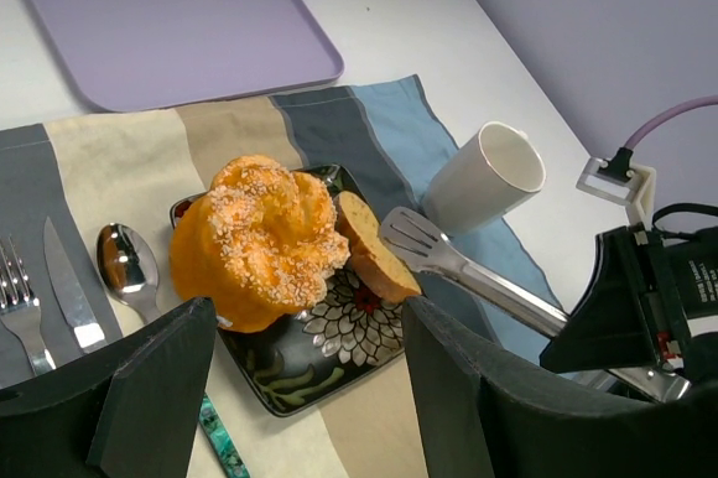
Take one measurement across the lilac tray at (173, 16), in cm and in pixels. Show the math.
True span ≈ 30.7 cm
Edges: (43, 30), (322, 30)
Span in the image = 322 - 43 = 279 px
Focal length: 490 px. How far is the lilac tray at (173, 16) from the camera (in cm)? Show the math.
Depth = focal length · true span / span in the image = 490 · 30.7 / 279 = 53.9 cm
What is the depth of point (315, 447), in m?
0.36
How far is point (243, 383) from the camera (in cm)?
36.1
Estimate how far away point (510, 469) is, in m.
0.06
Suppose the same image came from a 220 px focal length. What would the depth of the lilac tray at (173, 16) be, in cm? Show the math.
Depth = focal length · true span / span in the image = 220 · 30.7 / 279 = 24.2 cm
